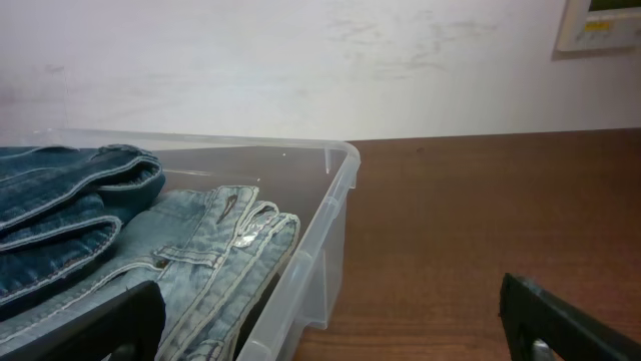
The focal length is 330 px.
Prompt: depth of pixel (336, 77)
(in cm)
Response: 56.7 centimeters

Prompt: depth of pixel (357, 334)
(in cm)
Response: 27.4 centimeters

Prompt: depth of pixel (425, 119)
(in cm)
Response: 59.3 centimeters

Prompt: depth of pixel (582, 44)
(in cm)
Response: 49.5 centimeters

